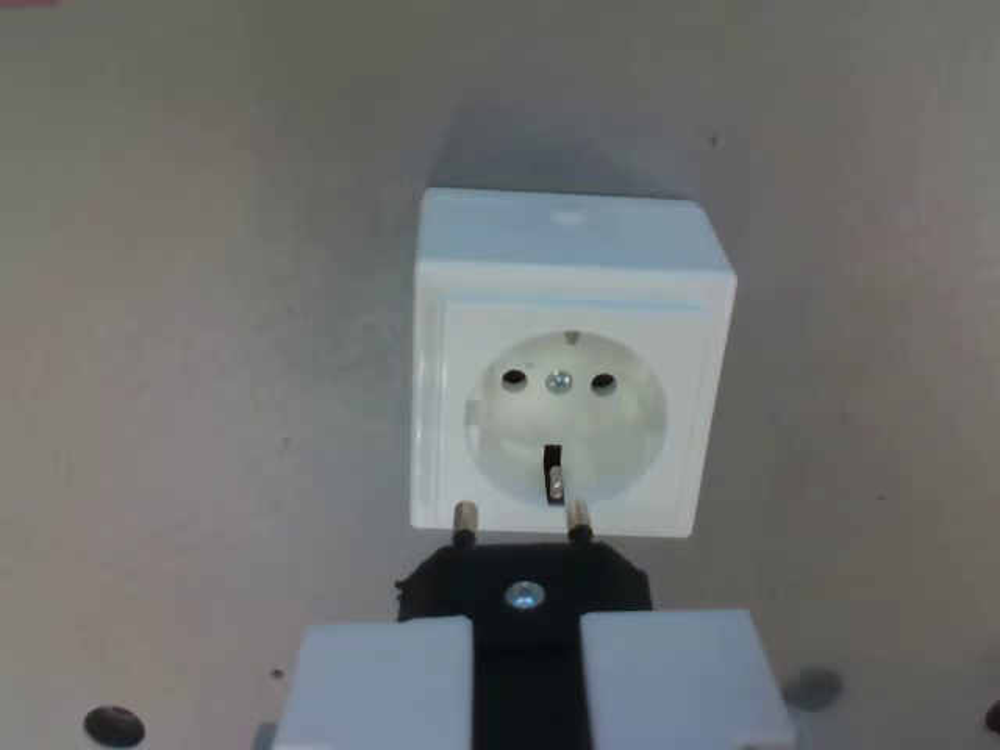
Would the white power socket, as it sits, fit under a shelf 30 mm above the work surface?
Nope
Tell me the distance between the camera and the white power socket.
Roughly 186 mm.
